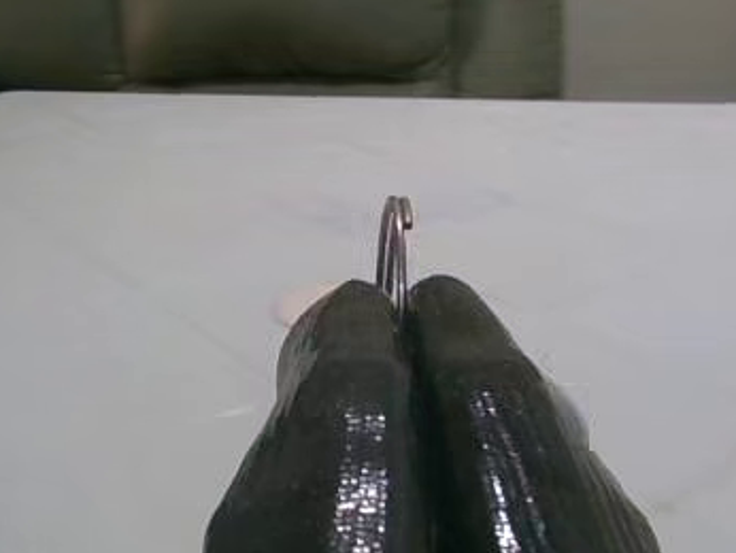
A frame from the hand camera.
The z-distance from the camera to the surface at (x=498, y=190) is 49.7 cm.
The direct distance between the surface at (x=135, y=481) and the surface at (x=160, y=386) works out to 5.4 cm.
Comparing how far the surface at (x=160, y=386) and the surface at (x=273, y=430) are from the camera, the nearer is the surface at (x=273, y=430).
From the viewpoint of this photo, the surface at (x=135, y=481) is 25.2 cm away.
From the surface at (x=592, y=315) to the surface at (x=498, y=190) it is 16.3 cm.
The actual distance between the surface at (x=273, y=430) and the surface at (x=328, y=113) is close to 76.0 cm.
